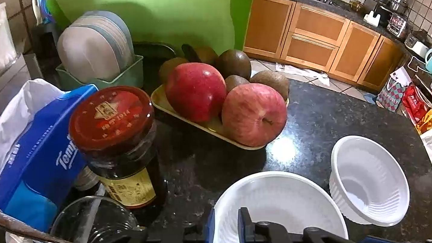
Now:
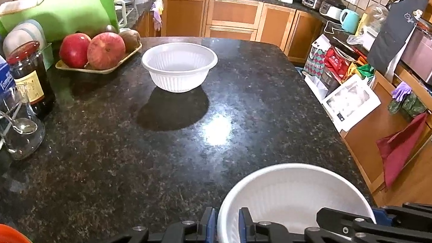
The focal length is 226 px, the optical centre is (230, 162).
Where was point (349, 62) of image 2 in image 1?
[427, 108]
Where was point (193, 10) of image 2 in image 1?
[277, 13]
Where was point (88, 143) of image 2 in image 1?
out of view
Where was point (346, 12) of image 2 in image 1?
out of view
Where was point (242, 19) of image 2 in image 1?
[326, 33]
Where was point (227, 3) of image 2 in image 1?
[314, 14]
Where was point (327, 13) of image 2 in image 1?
[412, 47]
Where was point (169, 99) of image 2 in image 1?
hidden
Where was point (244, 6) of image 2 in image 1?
[330, 20]
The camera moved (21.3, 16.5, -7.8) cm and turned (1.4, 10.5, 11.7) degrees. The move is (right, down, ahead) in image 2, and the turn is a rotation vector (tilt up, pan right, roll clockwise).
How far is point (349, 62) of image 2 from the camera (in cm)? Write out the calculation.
In image 1: (427, 108)
Lens distortion: too large to triangulate
Depth by eye ≈ 163.9 cm
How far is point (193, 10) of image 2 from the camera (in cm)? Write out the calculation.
In image 1: (277, 13)
Lens distortion: too large to triangulate
Depth by eye ≈ 197.5 cm
